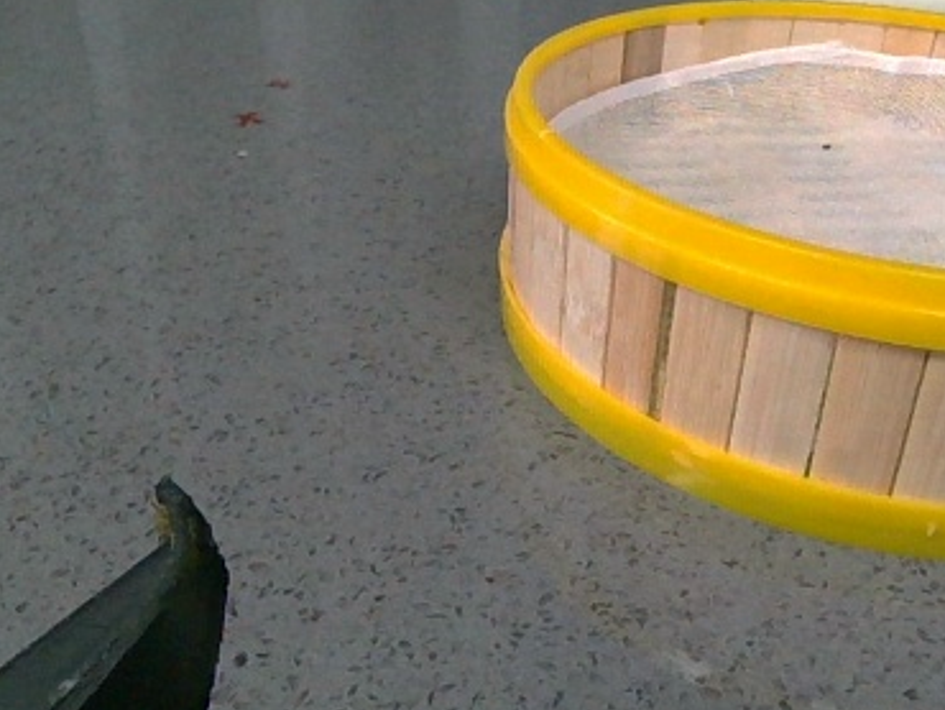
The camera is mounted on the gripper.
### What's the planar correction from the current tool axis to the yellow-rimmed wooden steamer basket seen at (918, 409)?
2.6 in to the right; 1.6 in down.

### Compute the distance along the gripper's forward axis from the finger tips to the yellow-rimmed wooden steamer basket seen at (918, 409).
3.6 in.

